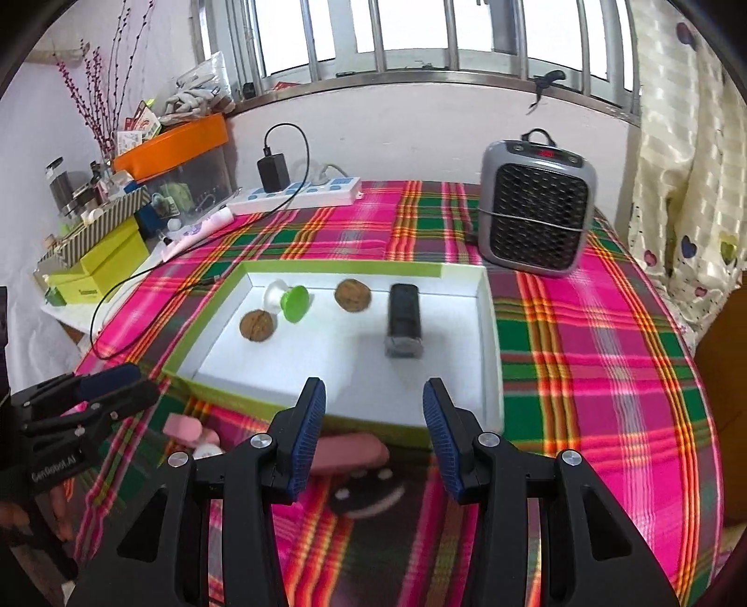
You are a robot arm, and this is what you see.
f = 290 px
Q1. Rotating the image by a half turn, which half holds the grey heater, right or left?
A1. left

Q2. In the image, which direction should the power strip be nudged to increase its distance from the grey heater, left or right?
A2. left

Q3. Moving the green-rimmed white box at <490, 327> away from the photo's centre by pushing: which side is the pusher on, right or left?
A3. left

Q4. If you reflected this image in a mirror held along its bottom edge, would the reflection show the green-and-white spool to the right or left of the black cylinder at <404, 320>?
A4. left

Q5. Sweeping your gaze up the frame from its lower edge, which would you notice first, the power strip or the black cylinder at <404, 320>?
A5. the black cylinder

